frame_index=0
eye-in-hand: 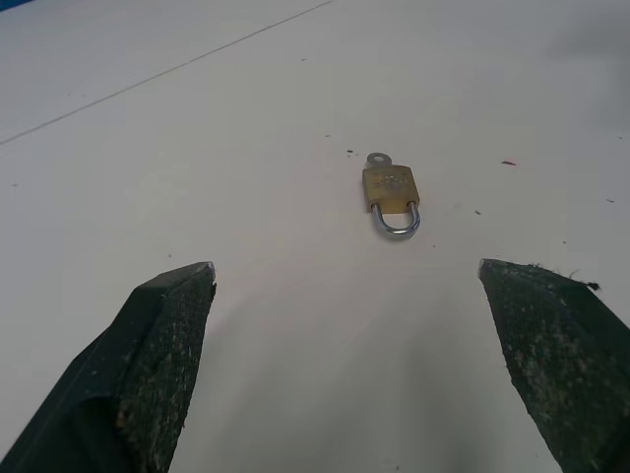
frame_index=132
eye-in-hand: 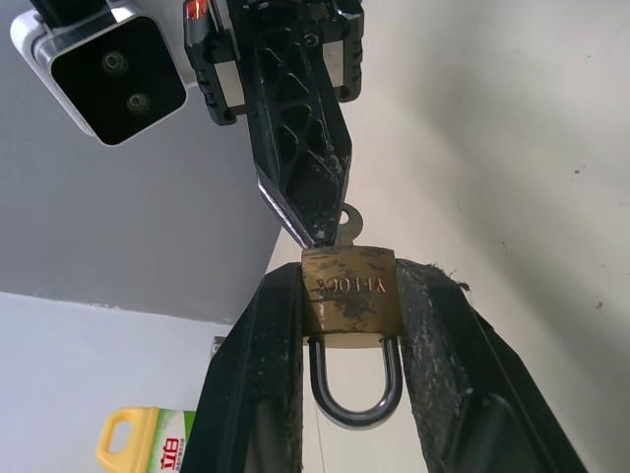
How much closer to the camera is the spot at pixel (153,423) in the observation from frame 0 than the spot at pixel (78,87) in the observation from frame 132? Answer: 0.066 meters
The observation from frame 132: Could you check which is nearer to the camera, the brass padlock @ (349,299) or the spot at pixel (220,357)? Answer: The spot at pixel (220,357)
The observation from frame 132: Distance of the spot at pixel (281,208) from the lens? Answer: About 0.110 meters
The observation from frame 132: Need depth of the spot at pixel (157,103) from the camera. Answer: About 0.147 meters
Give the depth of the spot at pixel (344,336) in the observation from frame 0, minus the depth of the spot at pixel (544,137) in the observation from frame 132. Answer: -0.032 meters
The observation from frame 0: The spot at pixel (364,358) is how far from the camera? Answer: About 0.126 meters
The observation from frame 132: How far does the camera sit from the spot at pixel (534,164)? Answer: About 0.166 meters
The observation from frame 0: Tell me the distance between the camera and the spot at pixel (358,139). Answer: About 0.198 meters
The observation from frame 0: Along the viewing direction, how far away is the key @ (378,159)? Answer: About 0.188 meters
